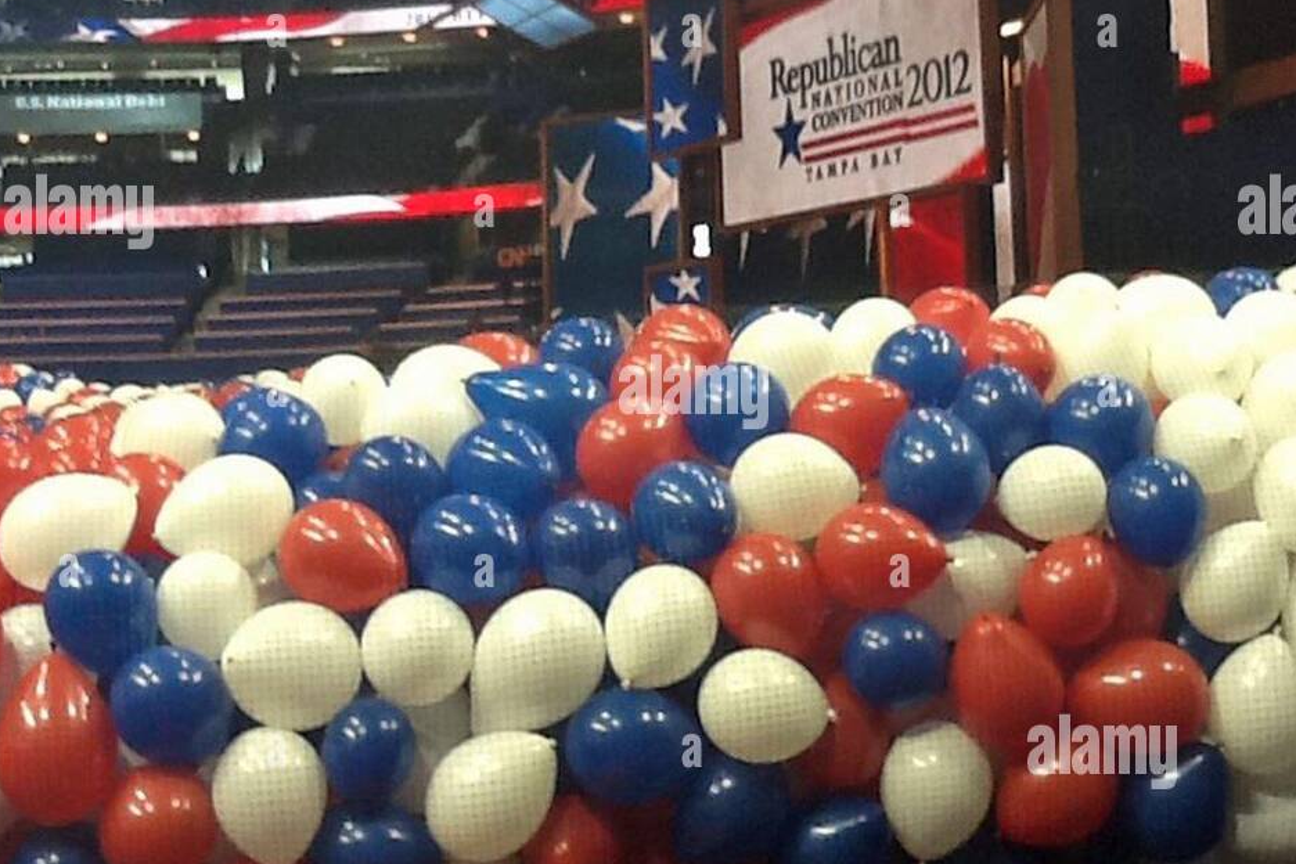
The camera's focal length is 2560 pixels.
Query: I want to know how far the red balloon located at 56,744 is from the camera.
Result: 4.19 m
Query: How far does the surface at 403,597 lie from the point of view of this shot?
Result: 4.29 m
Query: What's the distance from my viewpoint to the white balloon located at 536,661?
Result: 4.24 m
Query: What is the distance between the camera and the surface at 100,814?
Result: 4.26 m
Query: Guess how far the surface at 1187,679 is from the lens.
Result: 4.32 m
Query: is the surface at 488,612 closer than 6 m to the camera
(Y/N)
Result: Y
